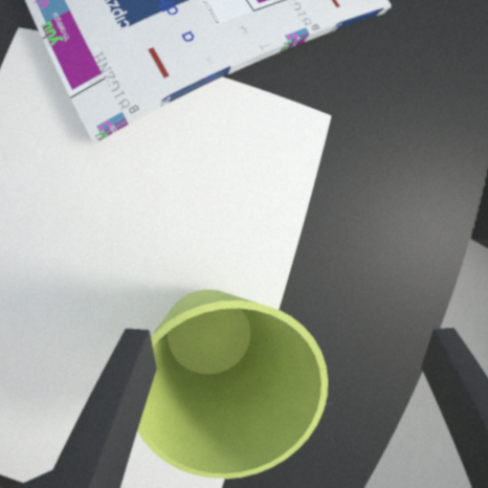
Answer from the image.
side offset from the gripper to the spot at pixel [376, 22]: 8 centimetres to the right
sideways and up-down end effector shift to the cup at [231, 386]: 3 centimetres to the left, then 10 centimetres down
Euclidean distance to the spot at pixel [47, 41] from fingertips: 23 centimetres
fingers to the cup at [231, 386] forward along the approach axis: 8 centimetres
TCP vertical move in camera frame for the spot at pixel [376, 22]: up
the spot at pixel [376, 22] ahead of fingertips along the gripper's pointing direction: 22 centimetres
